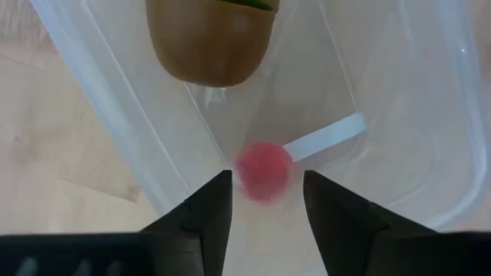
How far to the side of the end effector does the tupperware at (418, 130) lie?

Right by 8.9 centimetres

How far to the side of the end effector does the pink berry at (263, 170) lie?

Left by 0.1 centimetres

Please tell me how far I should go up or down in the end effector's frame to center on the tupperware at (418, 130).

Up by 1.2 centimetres

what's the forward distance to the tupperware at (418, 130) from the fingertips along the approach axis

Roughly 4.0 centimetres

